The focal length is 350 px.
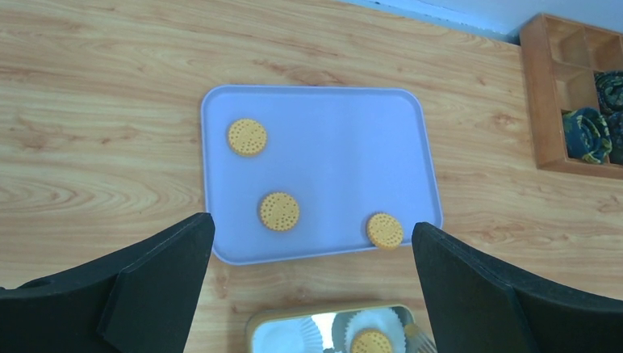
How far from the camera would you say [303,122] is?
18.25 inches

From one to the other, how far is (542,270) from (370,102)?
35.9 centimetres

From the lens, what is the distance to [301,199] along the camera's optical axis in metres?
0.437

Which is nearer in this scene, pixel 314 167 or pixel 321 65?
pixel 314 167

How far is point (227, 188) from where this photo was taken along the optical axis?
1.369ft

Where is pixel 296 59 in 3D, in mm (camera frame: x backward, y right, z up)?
(-488, -21, 163)

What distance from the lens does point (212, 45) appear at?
18.11 inches

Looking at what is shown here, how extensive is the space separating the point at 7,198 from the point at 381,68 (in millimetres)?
487

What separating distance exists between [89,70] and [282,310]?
0.361m

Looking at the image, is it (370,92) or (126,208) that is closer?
(126,208)

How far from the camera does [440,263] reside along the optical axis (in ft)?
0.377

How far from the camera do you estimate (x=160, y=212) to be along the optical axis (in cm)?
39.4

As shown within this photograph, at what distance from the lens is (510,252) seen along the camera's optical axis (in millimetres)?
504

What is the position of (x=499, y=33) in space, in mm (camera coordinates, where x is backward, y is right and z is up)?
(-622, 337, 256)

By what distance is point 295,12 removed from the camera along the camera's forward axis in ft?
1.661

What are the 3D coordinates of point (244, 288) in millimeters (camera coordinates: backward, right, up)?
(-397, -76, -129)

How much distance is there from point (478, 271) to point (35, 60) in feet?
1.639

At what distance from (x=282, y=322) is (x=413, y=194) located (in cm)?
24.2

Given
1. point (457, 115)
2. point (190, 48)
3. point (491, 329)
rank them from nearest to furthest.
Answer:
point (491, 329)
point (190, 48)
point (457, 115)

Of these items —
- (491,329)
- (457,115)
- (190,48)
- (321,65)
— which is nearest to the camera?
(491,329)

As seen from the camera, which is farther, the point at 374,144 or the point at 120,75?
the point at 374,144

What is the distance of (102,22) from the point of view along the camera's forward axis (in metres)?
0.429

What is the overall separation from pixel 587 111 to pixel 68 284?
676 mm
